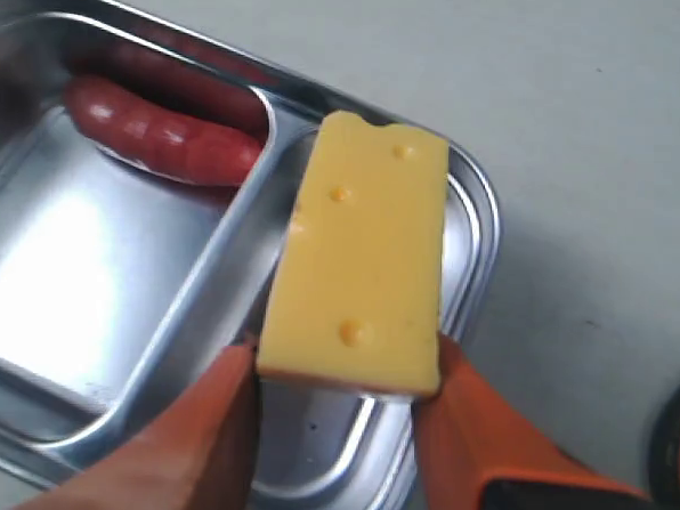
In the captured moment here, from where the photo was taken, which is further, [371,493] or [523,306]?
[523,306]

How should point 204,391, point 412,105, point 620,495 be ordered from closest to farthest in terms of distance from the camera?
point 620,495, point 204,391, point 412,105

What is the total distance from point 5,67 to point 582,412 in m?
0.271

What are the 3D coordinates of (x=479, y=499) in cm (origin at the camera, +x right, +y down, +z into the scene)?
(1.8, 3.2, 7.6)

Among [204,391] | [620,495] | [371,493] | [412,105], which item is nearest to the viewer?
[620,495]

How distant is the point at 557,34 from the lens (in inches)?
11.28

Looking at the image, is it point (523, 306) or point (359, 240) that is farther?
point (523, 306)

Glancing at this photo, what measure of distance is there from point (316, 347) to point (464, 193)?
111 mm

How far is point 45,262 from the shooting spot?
233 mm

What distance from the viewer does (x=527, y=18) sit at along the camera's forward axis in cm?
28.9

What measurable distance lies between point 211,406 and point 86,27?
0.184 metres

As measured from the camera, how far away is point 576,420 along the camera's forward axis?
0.228m

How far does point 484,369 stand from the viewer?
232 mm

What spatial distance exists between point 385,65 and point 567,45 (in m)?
0.096

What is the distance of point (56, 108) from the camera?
25.2cm

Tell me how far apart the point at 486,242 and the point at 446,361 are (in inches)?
3.48

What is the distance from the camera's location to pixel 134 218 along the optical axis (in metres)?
0.241

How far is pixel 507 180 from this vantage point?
0.258m

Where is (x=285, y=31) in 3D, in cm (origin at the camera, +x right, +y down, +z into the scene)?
(-2.7, -11.1, 27.6)

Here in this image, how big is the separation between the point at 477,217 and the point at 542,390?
85 mm

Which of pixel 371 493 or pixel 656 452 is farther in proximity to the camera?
pixel 656 452

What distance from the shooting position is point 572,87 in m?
0.276

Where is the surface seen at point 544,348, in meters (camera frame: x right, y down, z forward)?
(0.085, 0.039, 0.236)
